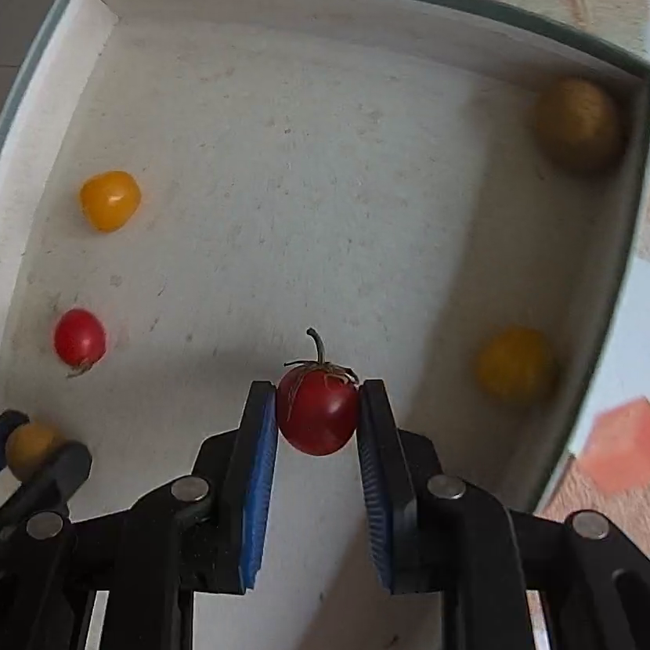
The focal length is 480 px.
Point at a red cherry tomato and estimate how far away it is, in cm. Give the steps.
Pixel: (319, 393)
Edge pixels: (294, 446), (339, 366)
Apparent size = √((339 − 294)² + (446 − 366)²) = 92 px
Physical size ≈ 2.3 cm
Distance from the camera = focal length × physical size ÷ apparent size = 480 × 2.3 ÷ 92 = 12.0 cm
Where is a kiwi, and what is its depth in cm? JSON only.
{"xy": [575, 114], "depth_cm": 10.8}
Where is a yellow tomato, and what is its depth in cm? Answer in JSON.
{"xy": [110, 199], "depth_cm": 14.9}
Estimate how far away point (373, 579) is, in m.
0.13
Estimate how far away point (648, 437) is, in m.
0.12
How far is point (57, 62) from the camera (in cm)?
16.1
